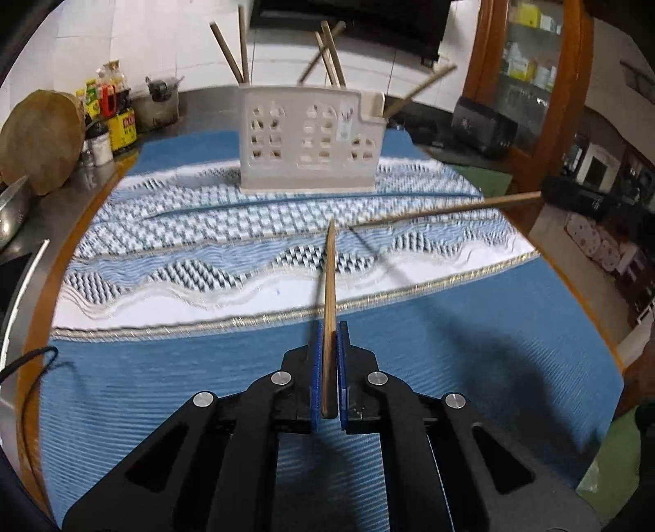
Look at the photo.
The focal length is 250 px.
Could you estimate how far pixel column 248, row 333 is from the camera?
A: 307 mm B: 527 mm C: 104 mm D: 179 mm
D: 179 mm

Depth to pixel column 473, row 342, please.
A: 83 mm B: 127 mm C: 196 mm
C: 196 mm

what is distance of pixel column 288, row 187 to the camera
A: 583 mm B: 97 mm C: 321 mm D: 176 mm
C: 321 mm

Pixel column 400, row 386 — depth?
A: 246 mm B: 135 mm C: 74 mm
C: 74 mm

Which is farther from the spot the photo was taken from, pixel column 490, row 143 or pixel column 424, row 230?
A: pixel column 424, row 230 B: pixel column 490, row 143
B: pixel column 490, row 143

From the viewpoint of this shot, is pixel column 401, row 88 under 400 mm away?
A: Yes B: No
B: No

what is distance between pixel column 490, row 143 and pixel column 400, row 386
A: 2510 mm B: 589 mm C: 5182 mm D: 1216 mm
D: 1216 mm

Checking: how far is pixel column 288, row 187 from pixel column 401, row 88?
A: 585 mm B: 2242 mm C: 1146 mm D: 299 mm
C: 1146 mm

